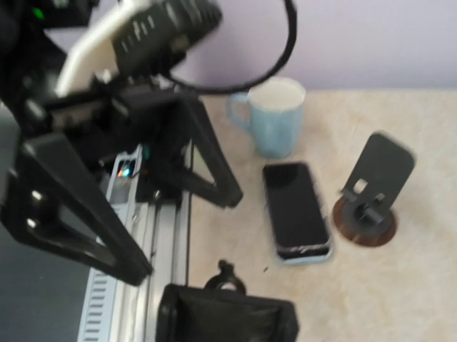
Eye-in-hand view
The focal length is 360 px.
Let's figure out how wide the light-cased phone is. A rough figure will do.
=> 7 cm
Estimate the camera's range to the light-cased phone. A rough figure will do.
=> 48 cm
